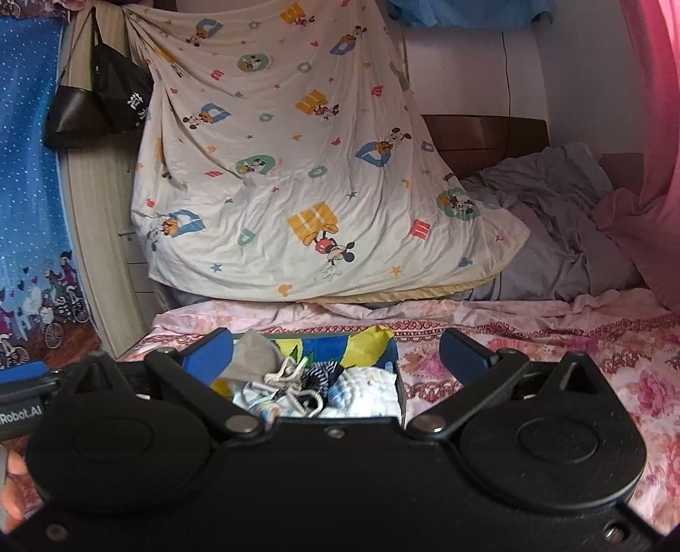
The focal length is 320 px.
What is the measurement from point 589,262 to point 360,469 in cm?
87.9

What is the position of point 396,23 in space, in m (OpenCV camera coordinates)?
(0.247, -1.052, 1.093)

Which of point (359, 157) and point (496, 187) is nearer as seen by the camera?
point (359, 157)

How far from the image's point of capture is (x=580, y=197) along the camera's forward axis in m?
0.847

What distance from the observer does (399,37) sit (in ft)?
3.745

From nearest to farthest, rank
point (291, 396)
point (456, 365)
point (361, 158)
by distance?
point (456, 365) < point (291, 396) < point (361, 158)

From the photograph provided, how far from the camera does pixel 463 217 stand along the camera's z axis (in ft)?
2.385

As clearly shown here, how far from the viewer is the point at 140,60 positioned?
90.9cm

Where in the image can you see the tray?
(402, 393)

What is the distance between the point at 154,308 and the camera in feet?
3.682

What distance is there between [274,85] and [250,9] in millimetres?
418

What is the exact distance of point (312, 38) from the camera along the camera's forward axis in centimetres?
105.9

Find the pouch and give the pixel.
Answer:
(255,355)

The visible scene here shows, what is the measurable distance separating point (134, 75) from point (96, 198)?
52.3cm

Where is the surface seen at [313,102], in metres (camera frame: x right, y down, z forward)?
(-0.096, -0.549, 1.002)

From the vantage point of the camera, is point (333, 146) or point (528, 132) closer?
point (333, 146)

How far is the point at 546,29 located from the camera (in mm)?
939

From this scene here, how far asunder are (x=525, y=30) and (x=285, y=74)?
121.8 cm

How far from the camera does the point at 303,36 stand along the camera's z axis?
1.064 meters
